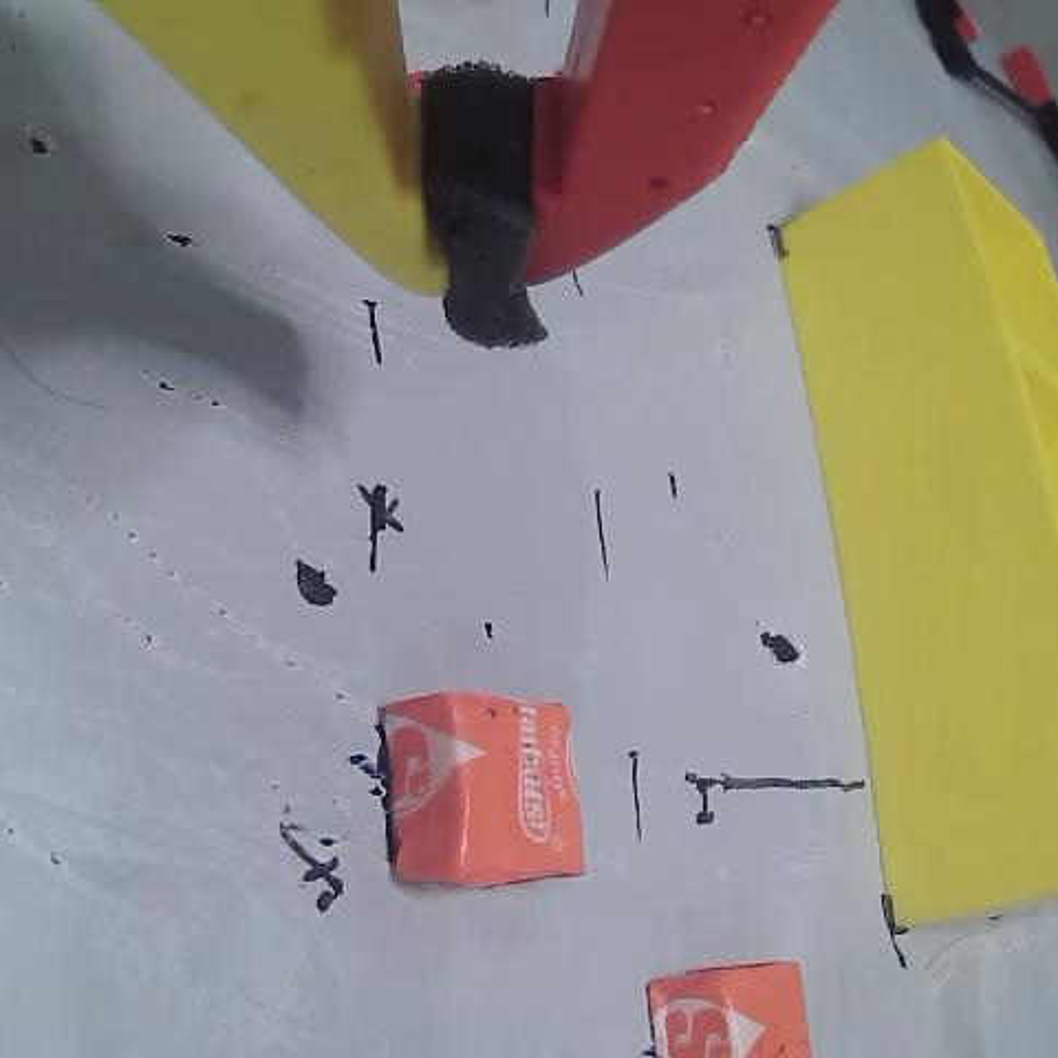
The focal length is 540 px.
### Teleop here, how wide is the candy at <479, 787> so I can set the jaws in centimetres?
4.9

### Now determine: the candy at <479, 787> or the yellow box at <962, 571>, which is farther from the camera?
yellow box

